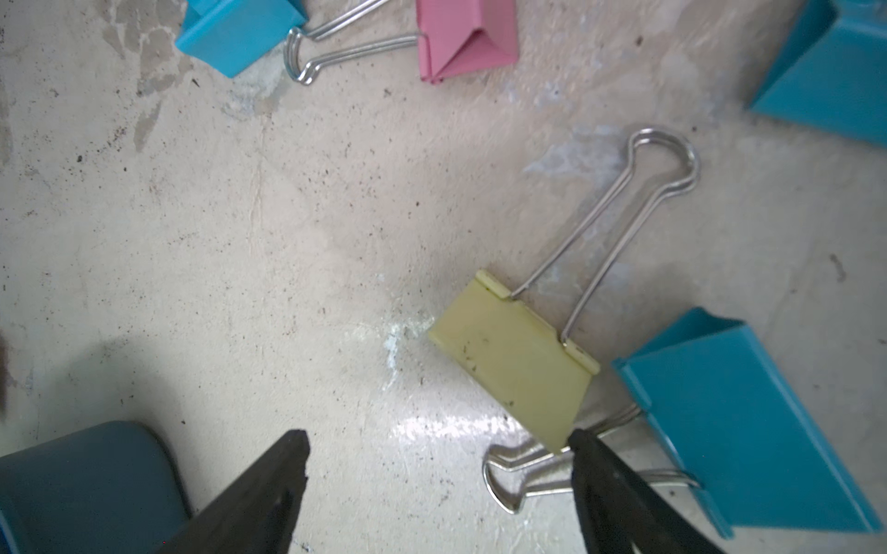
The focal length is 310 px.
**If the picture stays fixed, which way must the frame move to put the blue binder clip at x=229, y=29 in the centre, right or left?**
Left.

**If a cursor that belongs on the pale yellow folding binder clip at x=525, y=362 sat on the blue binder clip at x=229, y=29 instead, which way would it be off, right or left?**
Left.

